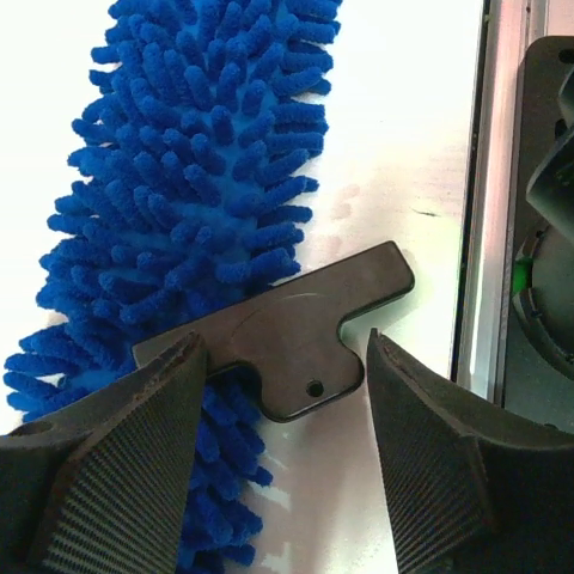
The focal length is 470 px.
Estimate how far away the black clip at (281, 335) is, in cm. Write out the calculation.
True size ≈ 4.0 cm
Edge pixels: (264, 293), (311, 407)
Size in the image = √((311 − 264)² + (407 − 293)²) = 123 px
Depth = focal length × true size / size in the image = 470 × 4.0 / 123 = 15.3 cm
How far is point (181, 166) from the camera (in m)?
0.164
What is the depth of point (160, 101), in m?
0.177
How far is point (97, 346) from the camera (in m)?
0.154
